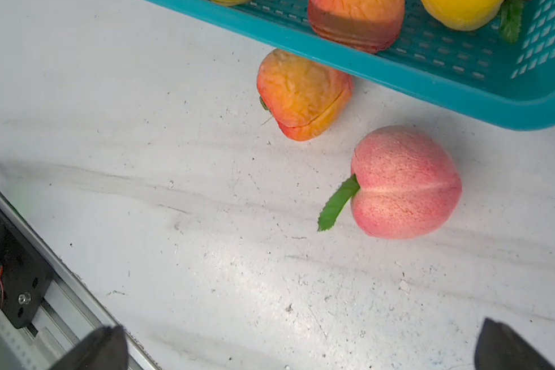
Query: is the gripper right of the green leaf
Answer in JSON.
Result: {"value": false}
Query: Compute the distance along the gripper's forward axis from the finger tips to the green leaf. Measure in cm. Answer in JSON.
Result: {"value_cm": 14.1}
